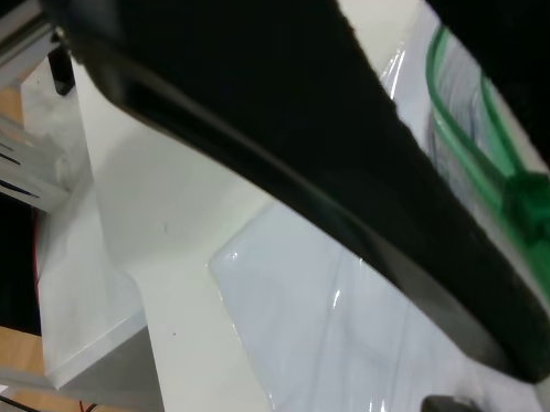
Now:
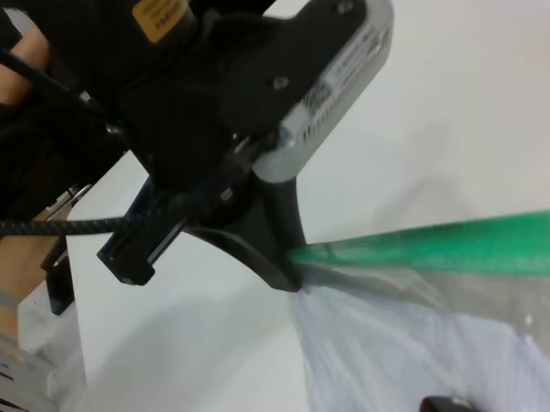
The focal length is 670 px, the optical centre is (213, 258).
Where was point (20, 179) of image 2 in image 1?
out of view
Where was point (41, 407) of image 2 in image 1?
[52, 193]
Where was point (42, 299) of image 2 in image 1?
[45, 79]
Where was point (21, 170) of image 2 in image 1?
out of view
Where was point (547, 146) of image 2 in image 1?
out of view
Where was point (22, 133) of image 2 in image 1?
out of view
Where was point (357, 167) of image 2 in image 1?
out of view
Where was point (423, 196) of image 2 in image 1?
out of view
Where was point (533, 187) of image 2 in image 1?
out of view
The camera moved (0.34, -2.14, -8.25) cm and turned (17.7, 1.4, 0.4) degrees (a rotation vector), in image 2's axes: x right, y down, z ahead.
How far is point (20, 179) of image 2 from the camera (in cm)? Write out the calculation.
Same point in image 1: out of view, so can't triangulate
Depth ≈ 210.4 cm
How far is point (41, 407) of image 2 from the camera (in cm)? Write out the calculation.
Same point in image 1: (52, 193)
Lens distortion: small
With the camera's turn undone = (52, 193) rotated by (-17.7, -1.4, -0.4) degrees = (32, 404)
Shift in x = 32 - 41 = -9 px, too small to triangulate
Depth ≈ 122.0 cm
